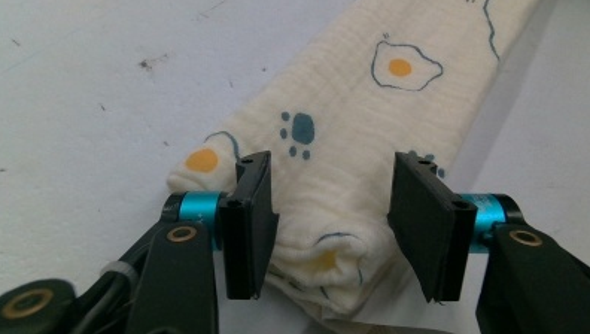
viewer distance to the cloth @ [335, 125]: 11.8 centimetres
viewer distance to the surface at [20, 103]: 12.9 centimetres
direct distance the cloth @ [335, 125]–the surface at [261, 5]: 9.3 centimetres
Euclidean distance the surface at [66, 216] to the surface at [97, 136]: 3.2 centimetres
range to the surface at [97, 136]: 12.4 centimetres
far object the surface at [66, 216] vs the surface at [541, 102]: the surface at [541, 102]
